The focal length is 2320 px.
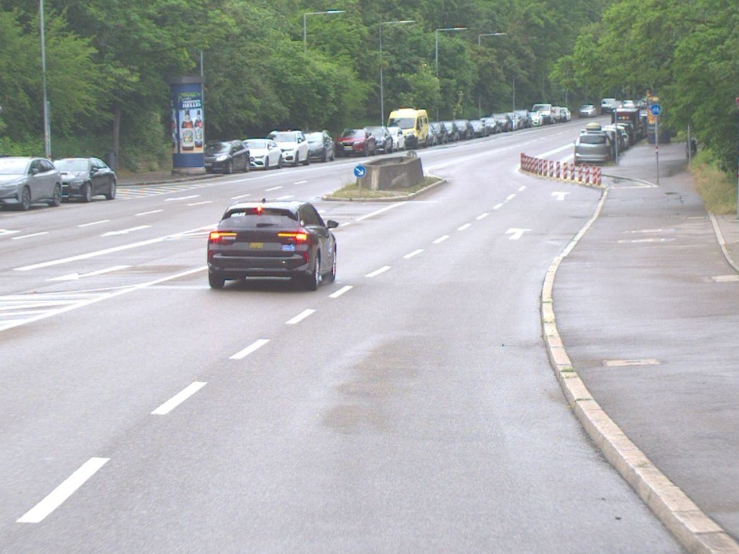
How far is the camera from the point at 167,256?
47.1m

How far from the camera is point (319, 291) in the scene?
3598 cm

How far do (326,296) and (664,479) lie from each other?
75.9 feet

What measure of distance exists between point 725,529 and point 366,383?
10.6m

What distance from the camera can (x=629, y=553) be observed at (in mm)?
11262

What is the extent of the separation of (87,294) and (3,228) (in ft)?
72.1

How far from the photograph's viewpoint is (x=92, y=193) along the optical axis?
73735 millimetres

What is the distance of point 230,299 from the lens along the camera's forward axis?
34862 mm

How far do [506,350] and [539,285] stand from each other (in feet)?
46.6

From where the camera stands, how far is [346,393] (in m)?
20.3

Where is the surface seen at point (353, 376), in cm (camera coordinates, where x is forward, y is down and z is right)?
(2237, 95, -15)

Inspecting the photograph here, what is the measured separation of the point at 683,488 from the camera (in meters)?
13.1

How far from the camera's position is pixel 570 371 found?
23.4 m

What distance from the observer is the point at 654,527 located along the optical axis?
40.2 ft

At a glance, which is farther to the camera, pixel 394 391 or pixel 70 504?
pixel 394 391

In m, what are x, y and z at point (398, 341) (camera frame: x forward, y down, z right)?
(27.30, 0.76, 0.34)

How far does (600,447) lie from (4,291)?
2053cm

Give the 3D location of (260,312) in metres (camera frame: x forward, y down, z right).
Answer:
(32.04, 0.49, -1.50)

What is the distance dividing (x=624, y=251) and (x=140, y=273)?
1269cm
